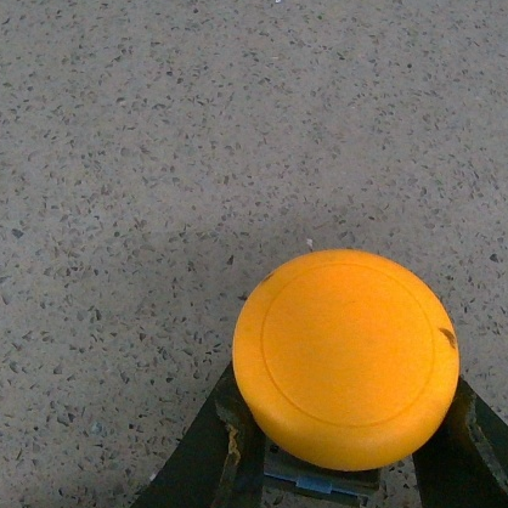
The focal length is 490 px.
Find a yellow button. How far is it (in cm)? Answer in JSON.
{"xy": [346, 350], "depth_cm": 7.5}
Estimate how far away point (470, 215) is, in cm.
18.3
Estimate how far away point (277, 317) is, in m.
0.078
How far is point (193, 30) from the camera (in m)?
0.206
